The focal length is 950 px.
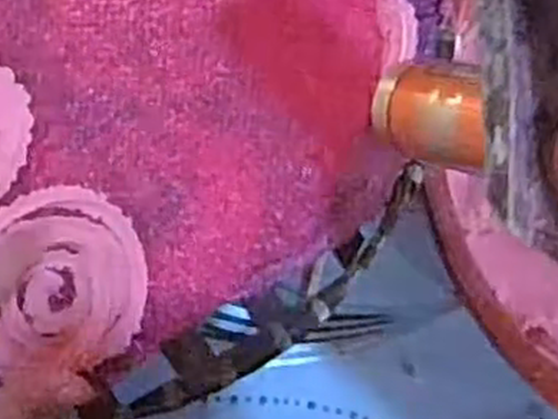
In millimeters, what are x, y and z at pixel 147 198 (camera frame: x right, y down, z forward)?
(-58, -5, 416)

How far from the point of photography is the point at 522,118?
0.243 meters

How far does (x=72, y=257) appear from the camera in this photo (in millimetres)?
405

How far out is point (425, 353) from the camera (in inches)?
25.02

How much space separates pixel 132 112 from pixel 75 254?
6.8 cm

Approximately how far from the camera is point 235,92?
42.8cm

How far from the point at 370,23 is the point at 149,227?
13.6 centimetres

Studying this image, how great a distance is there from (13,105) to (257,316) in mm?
141

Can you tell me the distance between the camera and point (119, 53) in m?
0.424

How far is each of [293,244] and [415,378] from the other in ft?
0.814

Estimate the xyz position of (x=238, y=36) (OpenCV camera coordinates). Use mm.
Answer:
(-19, -78, 432)

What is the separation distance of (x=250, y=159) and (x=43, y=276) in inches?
4.07

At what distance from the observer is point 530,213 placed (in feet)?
0.827

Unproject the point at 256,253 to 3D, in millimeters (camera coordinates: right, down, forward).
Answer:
(-10, 19, 418)

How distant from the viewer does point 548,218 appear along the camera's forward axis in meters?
0.254

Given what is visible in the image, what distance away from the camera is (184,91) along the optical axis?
1.394ft

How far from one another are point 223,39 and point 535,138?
0.698 feet

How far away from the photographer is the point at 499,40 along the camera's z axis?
0.239m
